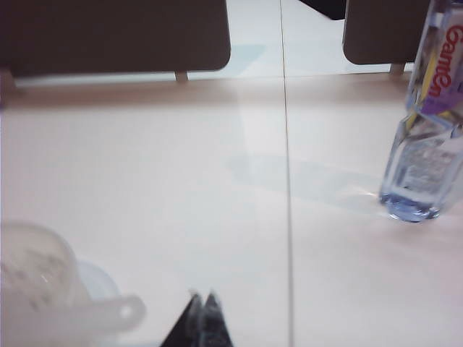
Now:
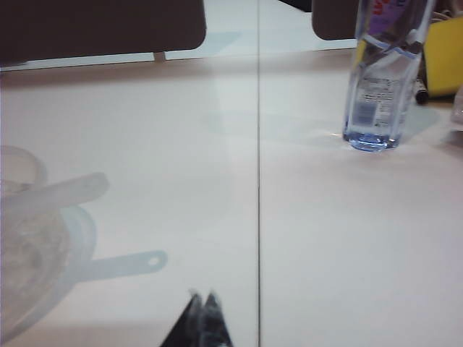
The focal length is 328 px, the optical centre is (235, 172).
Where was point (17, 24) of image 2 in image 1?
[35, 40]
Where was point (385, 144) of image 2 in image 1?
[427, 213]
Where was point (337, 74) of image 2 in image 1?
[370, 109]
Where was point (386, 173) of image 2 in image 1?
[429, 252]
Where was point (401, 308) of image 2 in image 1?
out of view
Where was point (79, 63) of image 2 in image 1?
[98, 79]
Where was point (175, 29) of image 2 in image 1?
[198, 50]
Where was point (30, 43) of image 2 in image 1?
[48, 59]
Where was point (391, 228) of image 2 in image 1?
[436, 331]
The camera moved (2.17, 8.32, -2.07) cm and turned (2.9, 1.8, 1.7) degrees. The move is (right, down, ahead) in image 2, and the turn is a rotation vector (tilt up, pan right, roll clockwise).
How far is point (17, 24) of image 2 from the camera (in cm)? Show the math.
Match in image 1: (35, 40)
Lens distortion: small
With the camera's turn undone = (35, 40) rotated by (-2.9, -1.8, -1.7) degrees = (21, 63)
Shift in y = 63 - 24 = 39 px
Pixels from centre = 63 - 172 = -109 px
Depth = (focal length × move down - pixels from centre × move ahead) / shift = (328 × 8.32 - (-109) × (-2.07)) / 39 = (2728.96 - 225.63) / 39 = 2503.33 / 39 = 64.2 cm
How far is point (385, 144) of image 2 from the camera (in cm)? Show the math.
Match in image 1: (427, 213)
Lens distortion: small
With the camera's turn undone = (427, 213) rotated by (-2.9, -1.8, -1.7) degrees = (416, 224)
Shift in y = 224 - 144 = 80 px
Pixels from centre = 224 - 172 = 52 px
Depth = (focal length × move down - pixels from centre × move ahead) / shift = (328 × 8.32 - 52 × (-2.07)) / 80 = (2728.96 - (-107.64)) / 80 = 2836.6 / 80 = 35.5 cm
